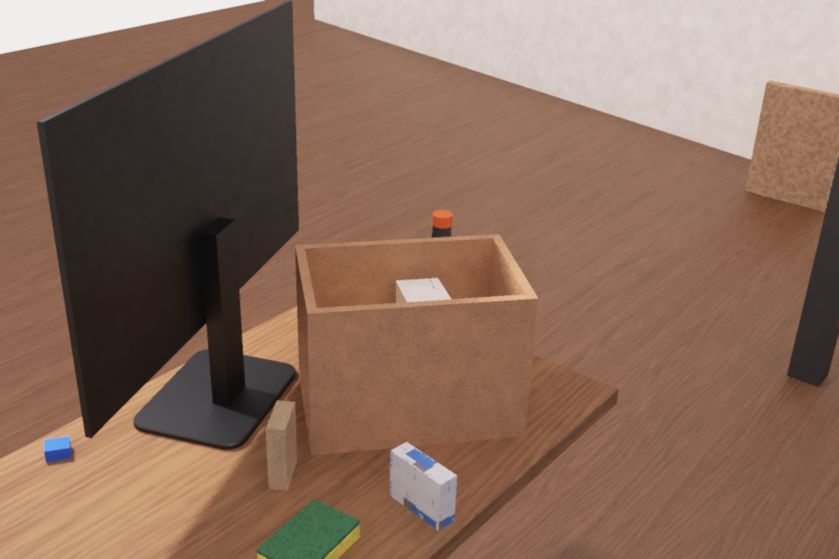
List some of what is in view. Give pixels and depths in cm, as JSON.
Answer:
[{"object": "block", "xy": [58, 449], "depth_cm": 131.0}, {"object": "monitor", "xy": [172, 229], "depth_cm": 123.5}]

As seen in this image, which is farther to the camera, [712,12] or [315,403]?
[712,12]

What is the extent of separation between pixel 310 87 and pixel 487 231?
197.0 centimetres

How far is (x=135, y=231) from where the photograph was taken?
45.34 inches

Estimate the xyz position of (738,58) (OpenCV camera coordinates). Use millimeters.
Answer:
(1418, -983, 4412)

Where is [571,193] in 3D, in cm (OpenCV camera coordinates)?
(62.4, -35.4, 408.9)

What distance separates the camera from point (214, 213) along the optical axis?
1339 millimetres

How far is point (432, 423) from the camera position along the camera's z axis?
135.5 centimetres

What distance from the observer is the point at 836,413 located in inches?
107.50

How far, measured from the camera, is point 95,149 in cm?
104.8

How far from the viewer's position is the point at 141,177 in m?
1.14

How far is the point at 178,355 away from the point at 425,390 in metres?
1.72

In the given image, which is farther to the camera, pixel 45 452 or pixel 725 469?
pixel 725 469

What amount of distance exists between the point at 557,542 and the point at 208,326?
118.8cm

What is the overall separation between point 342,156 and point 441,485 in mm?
3321

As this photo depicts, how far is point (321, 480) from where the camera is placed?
129.6cm

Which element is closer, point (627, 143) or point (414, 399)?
point (414, 399)

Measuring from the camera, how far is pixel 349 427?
1.33 m
